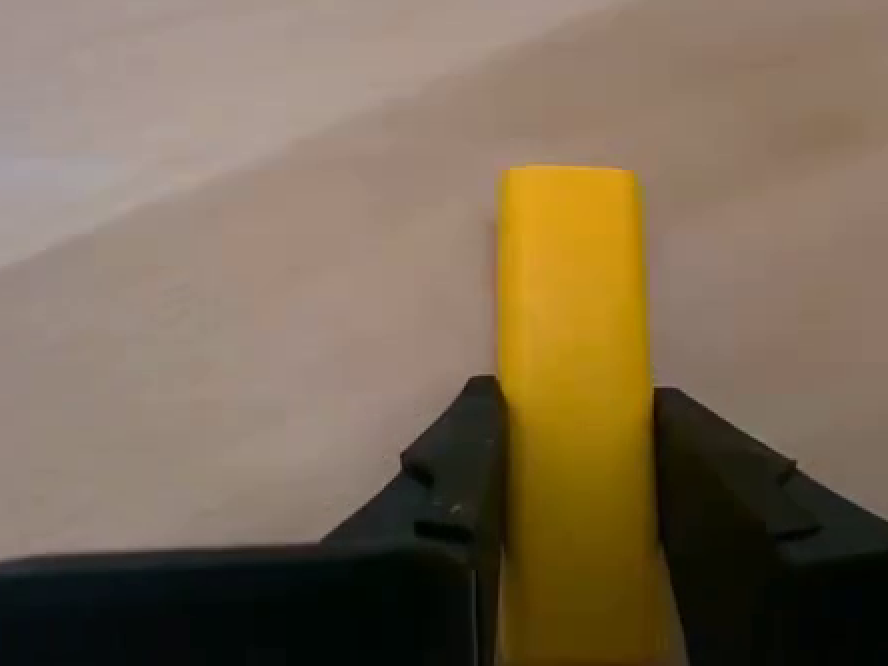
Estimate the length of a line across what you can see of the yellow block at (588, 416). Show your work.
Actual size ≈ 2.2 cm
Edge pixels: (507, 416), (651, 416)
Apparent size = 651 - 507 = 144 px
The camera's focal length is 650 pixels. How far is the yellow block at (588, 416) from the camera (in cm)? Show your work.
Distance from the camera = focal length * actual size / apparent size = 650 * 2.2 / 144 = 9.9 cm
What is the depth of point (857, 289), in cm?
12.5
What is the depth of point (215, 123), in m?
0.123
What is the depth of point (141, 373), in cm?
11.3
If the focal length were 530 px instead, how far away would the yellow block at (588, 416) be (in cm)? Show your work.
Distance from the camera = focal length * actual size / apparent size = 530 * 2.2 / 144 = 8.1 cm
